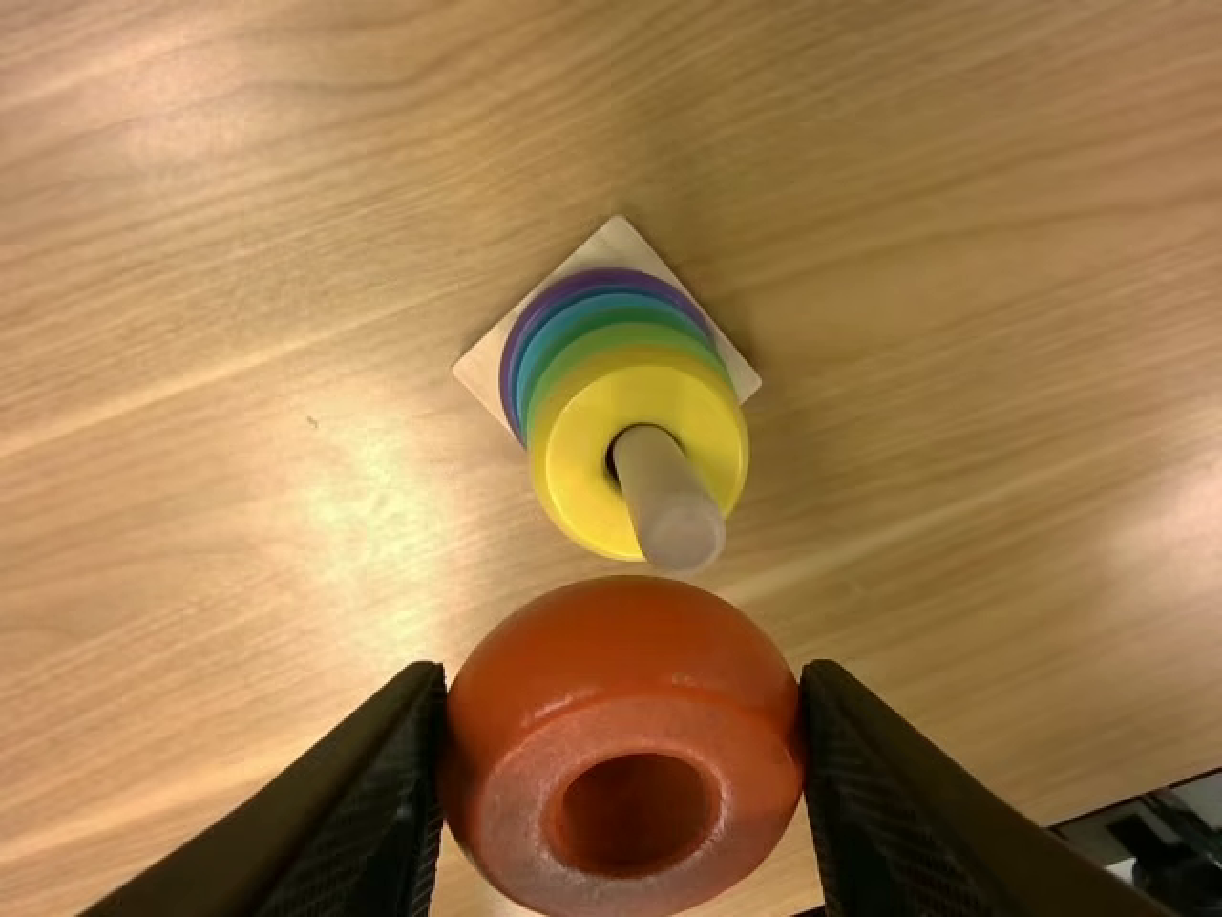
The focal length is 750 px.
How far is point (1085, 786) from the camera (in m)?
0.373
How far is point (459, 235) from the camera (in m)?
0.277
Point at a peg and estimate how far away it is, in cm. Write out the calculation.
Location: (667, 505)
Endpoints: (631, 513), (703, 481)
Apparent size = √((703 - 631)² + (513 - 481)²) = 79 px
Physical size ≈ 1.3 cm
Distance = focal length · physical size / apparent size = 750 · 1.3 / 79 = 12.3 cm
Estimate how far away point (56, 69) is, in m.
0.251
